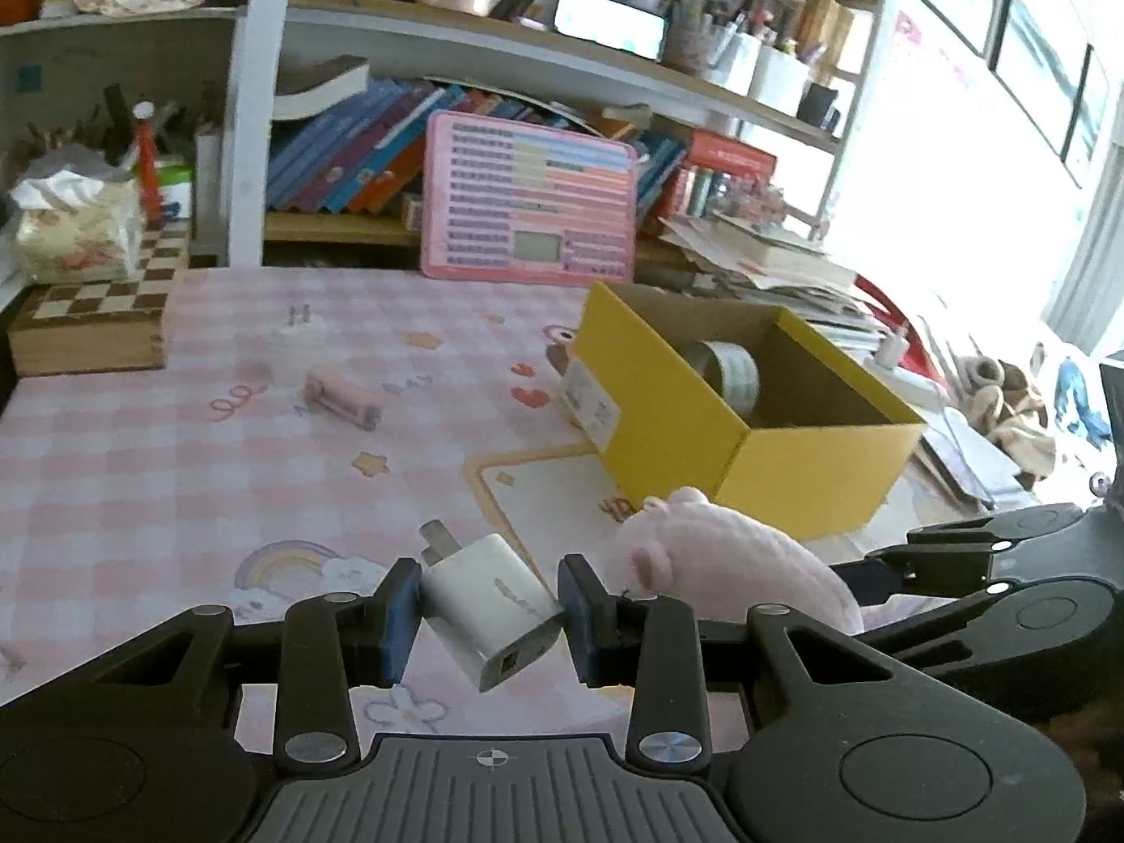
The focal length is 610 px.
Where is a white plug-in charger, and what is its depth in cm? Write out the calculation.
Pixel: (494, 607)
Edges: (433, 628), (522, 560)
Apparent size = √((522 − 433)² + (628 − 560)²) = 112 px
Physical size ≈ 2.6 cm
Distance = focal length × physical size ÷ apparent size = 610 × 2.6 ÷ 112 = 14.2 cm
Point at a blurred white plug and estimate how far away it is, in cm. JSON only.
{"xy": [295, 340], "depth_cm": 46.0}
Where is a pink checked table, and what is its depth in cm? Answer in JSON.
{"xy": [170, 449], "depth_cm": 38.4}
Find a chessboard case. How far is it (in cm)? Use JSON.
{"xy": [97, 324], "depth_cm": 41.3}
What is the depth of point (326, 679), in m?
0.07
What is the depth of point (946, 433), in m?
0.70
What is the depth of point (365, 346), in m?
0.56
